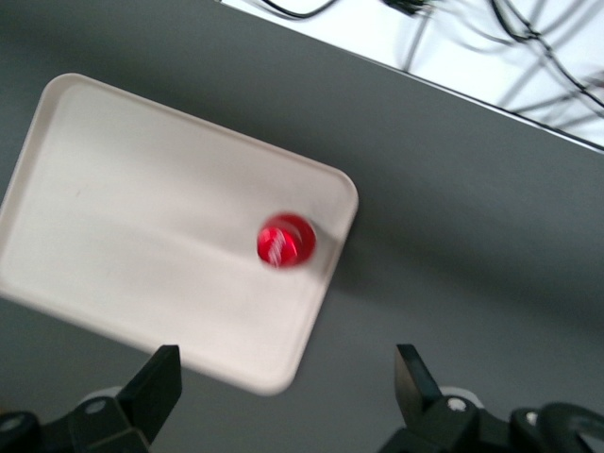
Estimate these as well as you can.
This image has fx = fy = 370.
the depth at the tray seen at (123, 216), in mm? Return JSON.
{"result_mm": 422}
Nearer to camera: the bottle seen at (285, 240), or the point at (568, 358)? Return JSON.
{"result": "bottle seen at (285, 240)"}
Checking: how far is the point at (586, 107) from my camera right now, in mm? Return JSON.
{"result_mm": 424}
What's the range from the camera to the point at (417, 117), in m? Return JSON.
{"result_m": 0.420}
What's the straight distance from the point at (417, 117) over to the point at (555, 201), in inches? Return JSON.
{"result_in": 7.4}
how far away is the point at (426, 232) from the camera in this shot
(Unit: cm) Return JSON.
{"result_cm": 42.1}
